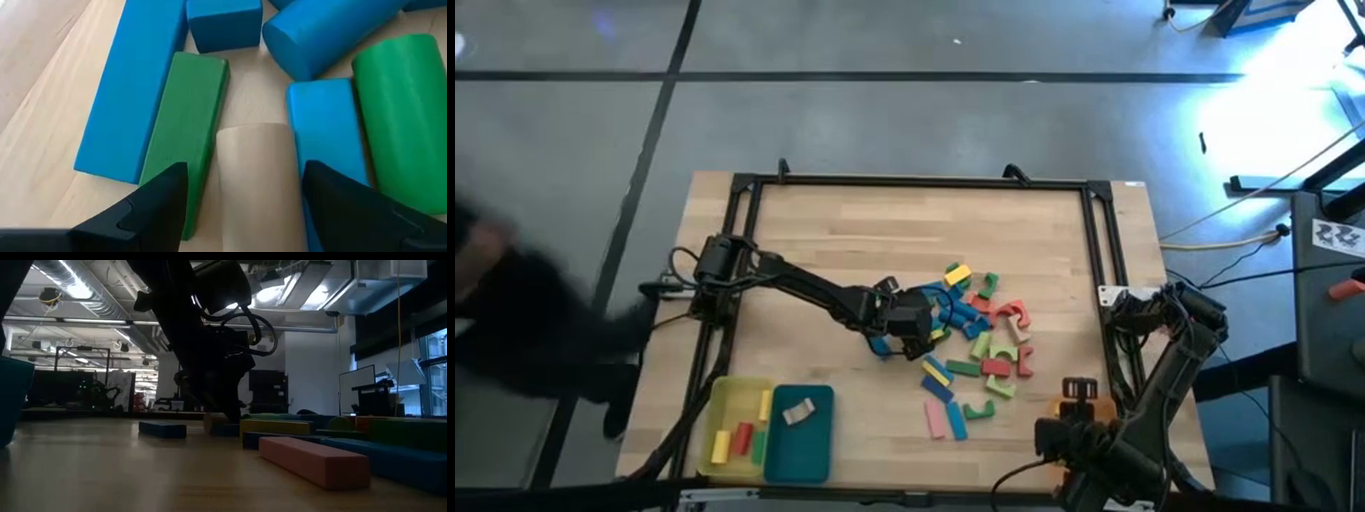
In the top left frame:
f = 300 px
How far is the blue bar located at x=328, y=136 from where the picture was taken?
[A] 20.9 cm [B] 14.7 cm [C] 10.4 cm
C
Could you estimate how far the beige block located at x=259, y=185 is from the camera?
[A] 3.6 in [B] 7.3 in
A
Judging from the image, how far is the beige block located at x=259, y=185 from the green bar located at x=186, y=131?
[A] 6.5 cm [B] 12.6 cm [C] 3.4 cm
C
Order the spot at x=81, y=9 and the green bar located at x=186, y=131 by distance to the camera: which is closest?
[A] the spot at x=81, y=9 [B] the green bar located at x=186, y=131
B
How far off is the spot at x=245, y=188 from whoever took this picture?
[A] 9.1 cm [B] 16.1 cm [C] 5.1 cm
A
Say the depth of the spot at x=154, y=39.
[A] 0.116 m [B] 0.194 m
A
